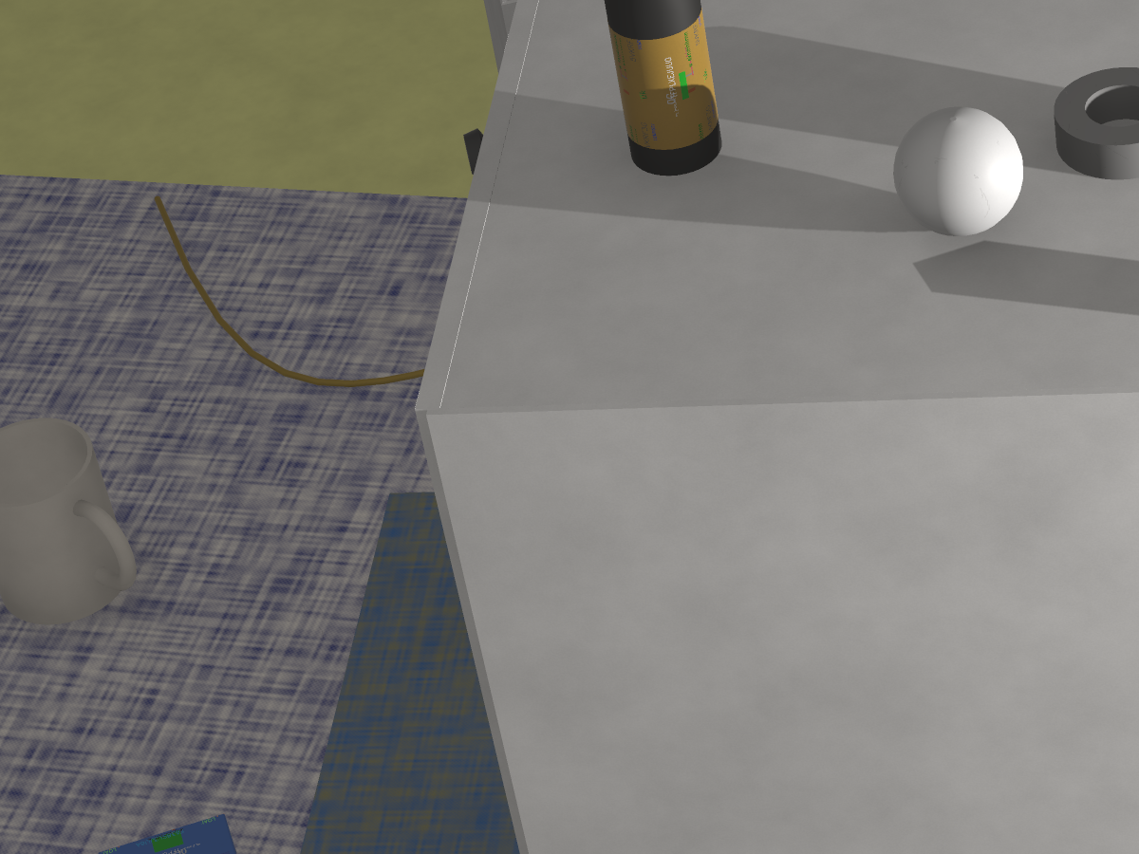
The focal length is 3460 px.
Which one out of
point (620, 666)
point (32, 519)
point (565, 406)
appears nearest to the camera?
point (565, 406)

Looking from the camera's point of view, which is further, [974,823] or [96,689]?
[96,689]

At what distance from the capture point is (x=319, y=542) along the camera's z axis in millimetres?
2129

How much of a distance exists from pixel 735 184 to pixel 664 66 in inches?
2.61

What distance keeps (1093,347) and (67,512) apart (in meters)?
0.80

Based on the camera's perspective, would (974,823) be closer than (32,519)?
Yes

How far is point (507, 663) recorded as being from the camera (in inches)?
62.35

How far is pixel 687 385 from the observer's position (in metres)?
1.48

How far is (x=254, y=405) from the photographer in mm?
2241

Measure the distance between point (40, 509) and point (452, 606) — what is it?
0.25 m

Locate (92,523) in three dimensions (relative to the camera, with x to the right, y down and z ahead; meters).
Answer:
(-0.287, 0.058, 2.080)

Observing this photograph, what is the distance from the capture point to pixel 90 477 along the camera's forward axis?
2.07 m

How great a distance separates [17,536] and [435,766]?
11.82 inches

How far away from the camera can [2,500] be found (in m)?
2.13

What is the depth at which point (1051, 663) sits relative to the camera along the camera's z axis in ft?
5.05

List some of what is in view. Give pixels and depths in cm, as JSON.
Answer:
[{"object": "ball", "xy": [958, 171], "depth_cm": 148.9}]

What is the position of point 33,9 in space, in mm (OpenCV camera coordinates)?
(-614, -479, 3963)

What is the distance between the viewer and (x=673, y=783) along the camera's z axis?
63.85 inches
